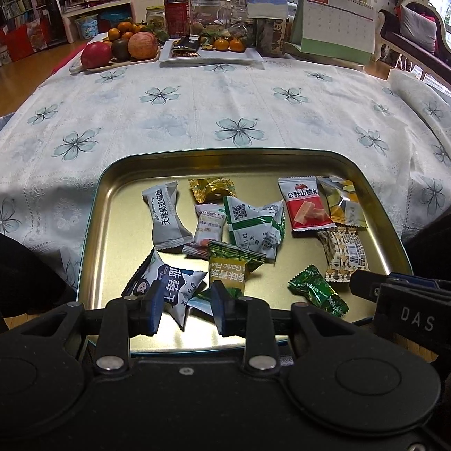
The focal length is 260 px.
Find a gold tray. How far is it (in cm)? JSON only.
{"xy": [123, 166], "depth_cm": 28.3}
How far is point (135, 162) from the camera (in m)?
0.28
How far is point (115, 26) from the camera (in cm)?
181.0
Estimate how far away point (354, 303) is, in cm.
20.2
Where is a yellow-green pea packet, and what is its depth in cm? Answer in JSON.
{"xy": [228, 272], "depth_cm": 20.3}
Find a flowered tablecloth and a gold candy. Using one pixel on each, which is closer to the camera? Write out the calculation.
Flowered tablecloth: at (185, 104), depth ~ 40.9 cm
Gold candy: at (212, 187), depth ~ 26.9 cm
Depths: 26.9 < 40.9
Answer: gold candy
